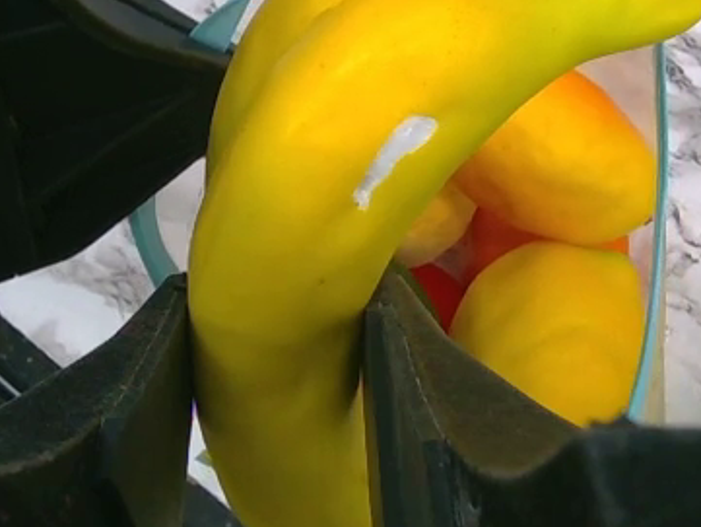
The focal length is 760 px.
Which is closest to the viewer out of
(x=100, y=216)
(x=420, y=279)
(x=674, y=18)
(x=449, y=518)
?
(x=449, y=518)

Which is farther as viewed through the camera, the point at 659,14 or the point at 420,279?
the point at 420,279

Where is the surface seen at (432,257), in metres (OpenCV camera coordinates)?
(0.033, -0.003, 0.316)

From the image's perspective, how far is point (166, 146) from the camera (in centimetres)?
18.3

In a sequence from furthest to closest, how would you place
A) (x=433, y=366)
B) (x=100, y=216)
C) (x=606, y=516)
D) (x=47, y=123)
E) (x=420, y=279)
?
1. (x=420, y=279)
2. (x=100, y=216)
3. (x=47, y=123)
4. (x=433, y=366)
5. (x=606, y=516)

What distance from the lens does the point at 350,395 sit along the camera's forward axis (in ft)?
0.45

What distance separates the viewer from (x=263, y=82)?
0.370 ft

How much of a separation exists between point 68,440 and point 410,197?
2.38 inches

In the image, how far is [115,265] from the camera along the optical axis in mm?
420

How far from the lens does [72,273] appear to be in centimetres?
42.4

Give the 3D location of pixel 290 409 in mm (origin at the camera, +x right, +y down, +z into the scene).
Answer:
(-10, 24, 130)

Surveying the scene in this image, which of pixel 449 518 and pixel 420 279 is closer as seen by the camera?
pixel 449 518

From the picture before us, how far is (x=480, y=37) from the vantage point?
10.5 cm

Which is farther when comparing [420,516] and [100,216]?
[100,216]

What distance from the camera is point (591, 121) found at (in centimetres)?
24.5

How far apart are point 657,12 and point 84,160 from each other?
11.6 cm

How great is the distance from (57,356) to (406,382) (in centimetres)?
36.9

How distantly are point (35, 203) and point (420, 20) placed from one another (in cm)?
9.4

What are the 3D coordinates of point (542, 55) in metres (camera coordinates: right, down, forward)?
(0.028, -0.031, 0.111)

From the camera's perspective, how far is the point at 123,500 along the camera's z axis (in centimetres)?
8.1

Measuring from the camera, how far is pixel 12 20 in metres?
0.12

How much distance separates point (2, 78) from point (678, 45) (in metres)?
0.34
